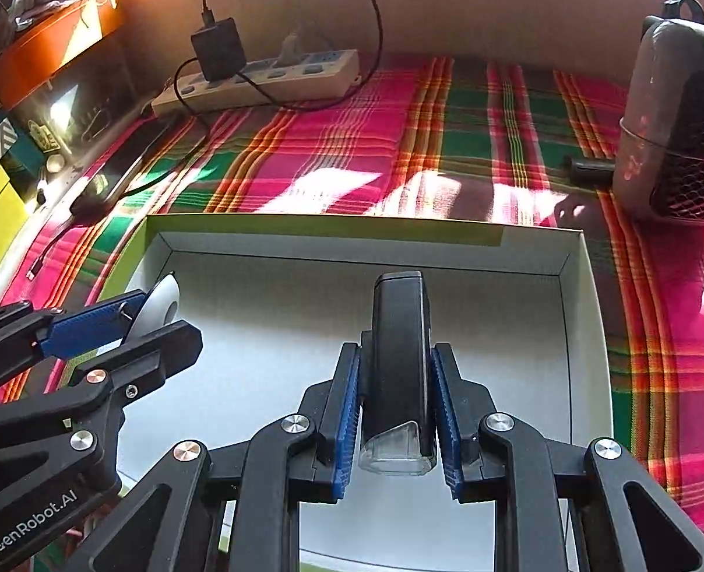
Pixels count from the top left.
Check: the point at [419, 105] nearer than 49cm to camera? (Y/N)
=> Y
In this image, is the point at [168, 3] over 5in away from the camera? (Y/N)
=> Y
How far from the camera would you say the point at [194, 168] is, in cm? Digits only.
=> 27.8
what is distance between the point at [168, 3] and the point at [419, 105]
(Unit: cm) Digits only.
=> 40.8
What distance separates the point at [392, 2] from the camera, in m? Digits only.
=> 0.304
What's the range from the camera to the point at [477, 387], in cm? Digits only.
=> 9.4
